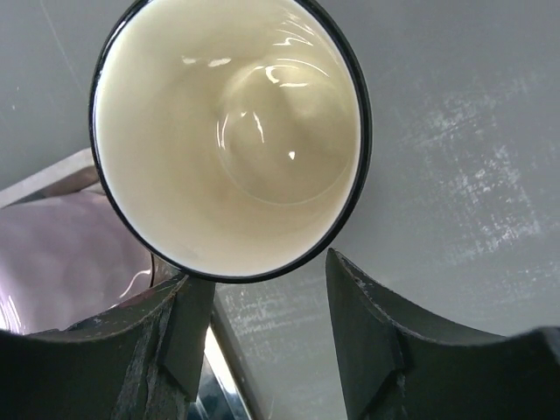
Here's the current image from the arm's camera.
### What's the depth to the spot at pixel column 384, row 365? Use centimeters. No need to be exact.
7 centimeters

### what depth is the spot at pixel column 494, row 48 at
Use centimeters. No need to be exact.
15 centimeters

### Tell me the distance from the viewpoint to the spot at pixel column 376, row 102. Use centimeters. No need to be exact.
16 centimeters

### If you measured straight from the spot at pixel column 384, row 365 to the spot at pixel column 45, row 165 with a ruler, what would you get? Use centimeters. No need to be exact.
25 centimeters

